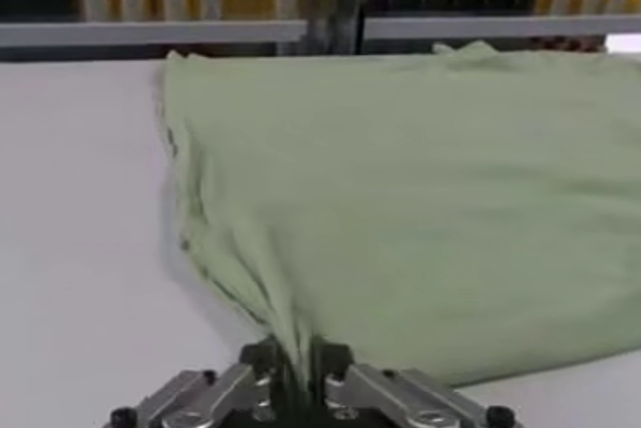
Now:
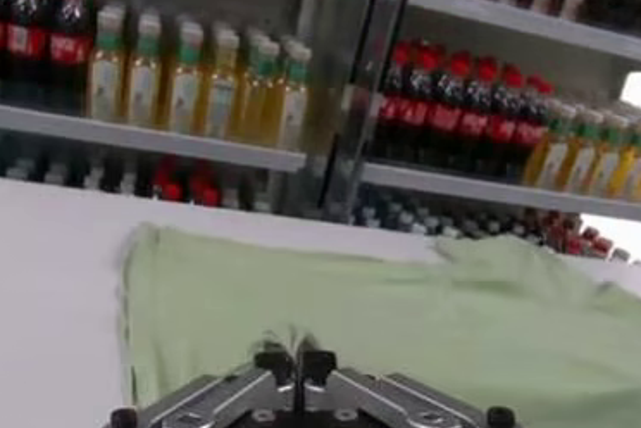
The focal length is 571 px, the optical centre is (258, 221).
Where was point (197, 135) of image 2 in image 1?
[194, 20]
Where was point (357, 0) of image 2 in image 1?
out of view
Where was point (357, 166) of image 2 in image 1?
[359, 24]
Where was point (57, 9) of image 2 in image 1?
out of view
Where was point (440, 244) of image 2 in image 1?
[437, 60]
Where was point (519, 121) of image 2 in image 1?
out of view
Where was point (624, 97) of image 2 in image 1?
out of view
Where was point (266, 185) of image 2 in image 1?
hidden
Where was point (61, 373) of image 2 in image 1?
[84, 188]
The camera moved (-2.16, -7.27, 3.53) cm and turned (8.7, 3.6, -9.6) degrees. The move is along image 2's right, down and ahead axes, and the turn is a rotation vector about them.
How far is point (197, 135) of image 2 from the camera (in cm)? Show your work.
Same point in image 1: (194, 20)
Lens distortion: small
With the camera's turn undone = (194, 20) rotated by (-8.7, -3.6, 9.6) degrees = (187, 101)
Parallax in y = 101 - 135 = -34 px
Pixels from centre = 101 - 221 = -120 px
Depth = (focal length * move down - pixels from centre * move ahead) / parallax = (571 * (-7.27) - (-120) * 3.53) / (-34) = (-4151.17 - (-423.6)) / (-34) = -3727.57 / (-34) = 109.6 cm
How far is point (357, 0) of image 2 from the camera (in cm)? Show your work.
Same point in image 1: out of view, so can't triangulate
Depth ≈ 99.0 cm
